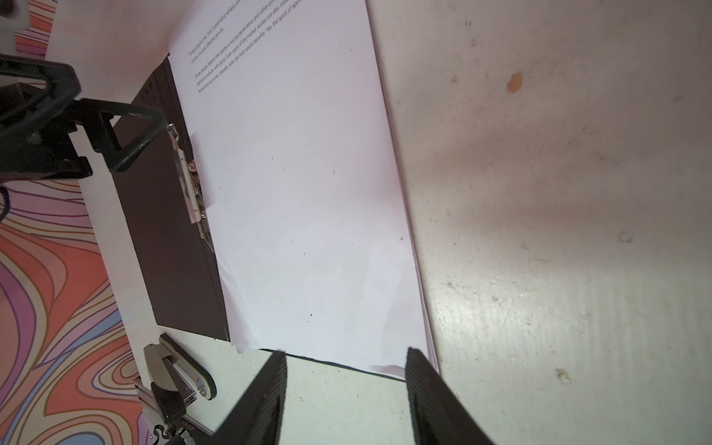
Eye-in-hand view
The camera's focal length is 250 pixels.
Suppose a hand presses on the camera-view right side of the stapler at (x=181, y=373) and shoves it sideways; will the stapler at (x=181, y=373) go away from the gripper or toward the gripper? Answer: away from the gripper
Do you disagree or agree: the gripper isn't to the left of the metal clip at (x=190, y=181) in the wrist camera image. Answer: agree
